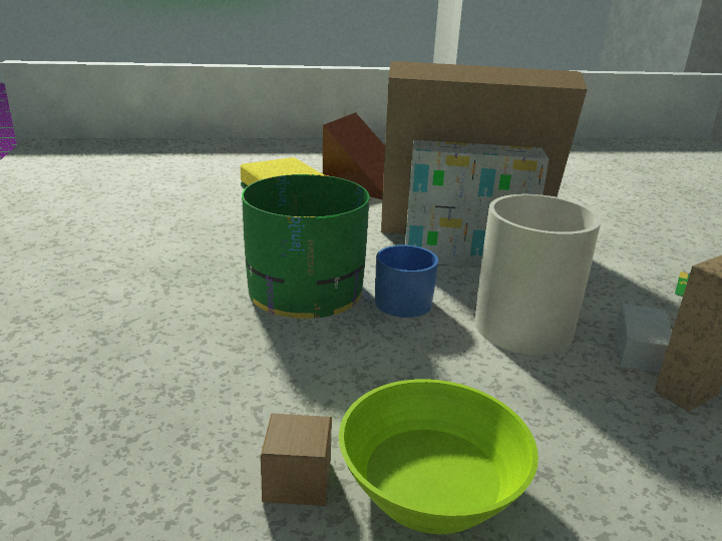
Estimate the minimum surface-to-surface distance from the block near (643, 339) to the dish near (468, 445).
about 14cm
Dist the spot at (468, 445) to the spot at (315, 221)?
about 19cm
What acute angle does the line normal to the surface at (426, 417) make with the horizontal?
about 31°
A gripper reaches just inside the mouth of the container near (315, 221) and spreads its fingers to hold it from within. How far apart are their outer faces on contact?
about 10cm
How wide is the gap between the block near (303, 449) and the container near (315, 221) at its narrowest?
about 15cm
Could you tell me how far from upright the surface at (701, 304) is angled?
about 0°
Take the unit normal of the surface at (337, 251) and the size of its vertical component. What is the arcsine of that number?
about 1°
